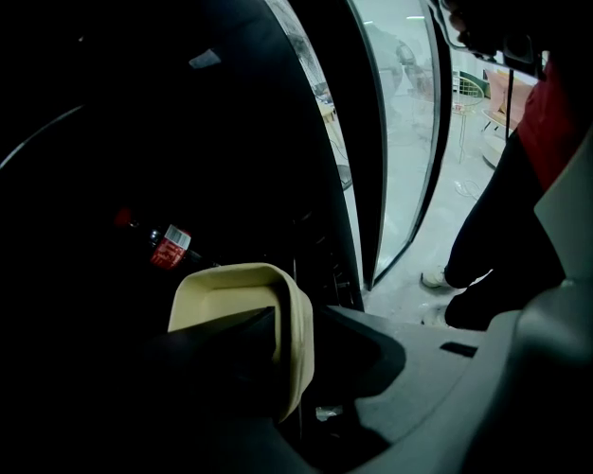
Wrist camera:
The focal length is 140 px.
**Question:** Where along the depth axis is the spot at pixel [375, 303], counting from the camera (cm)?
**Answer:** Depth: 64.8 centimetres.

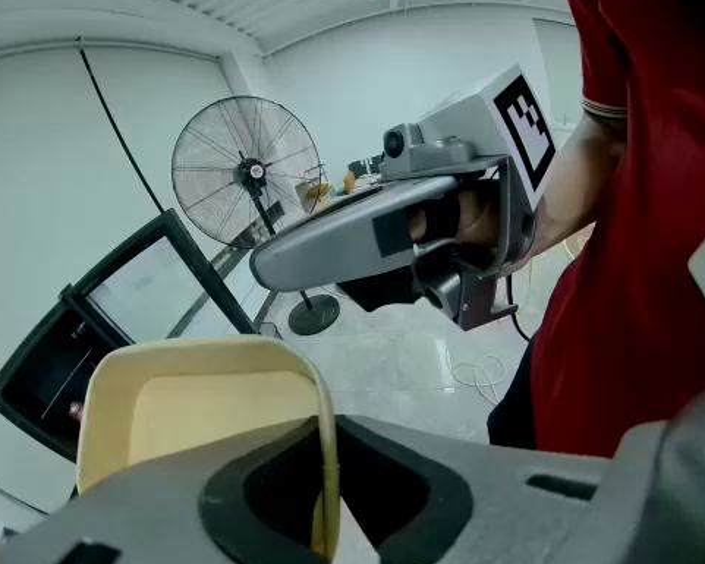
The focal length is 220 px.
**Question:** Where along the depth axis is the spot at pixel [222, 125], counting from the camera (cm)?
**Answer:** Depth: 88.7 centimetres.

